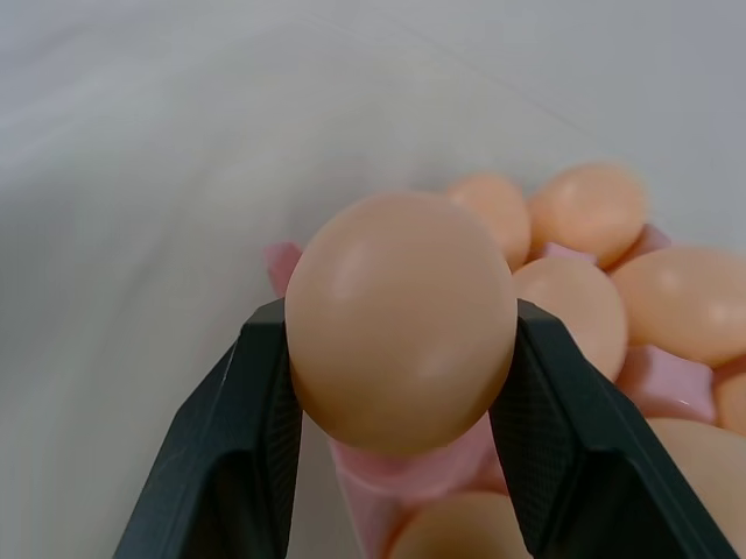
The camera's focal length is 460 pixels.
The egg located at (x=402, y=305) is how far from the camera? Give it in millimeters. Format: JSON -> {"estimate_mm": 70}
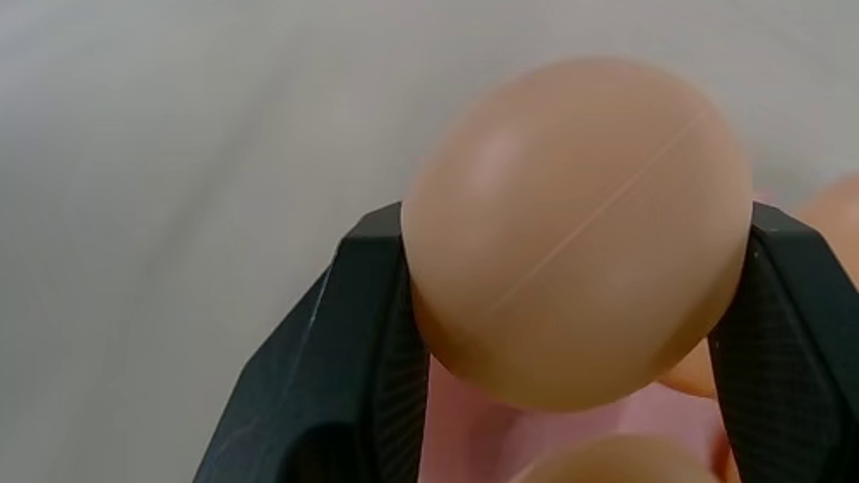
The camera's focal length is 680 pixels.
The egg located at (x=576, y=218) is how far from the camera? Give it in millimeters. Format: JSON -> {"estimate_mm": 71}
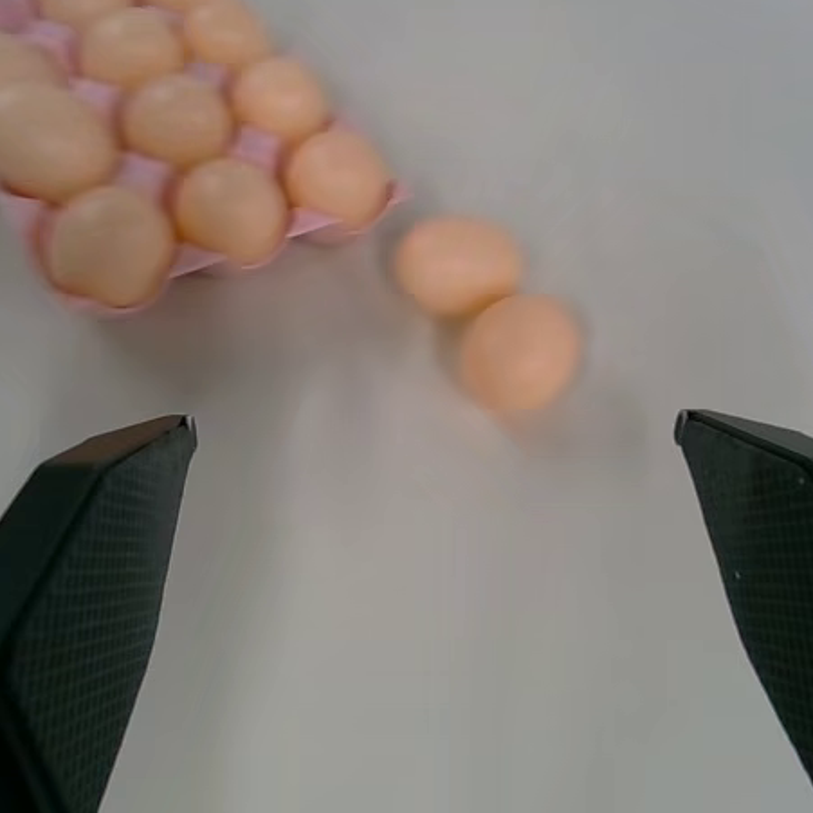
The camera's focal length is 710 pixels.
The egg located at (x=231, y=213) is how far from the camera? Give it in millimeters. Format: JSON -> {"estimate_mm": 240}
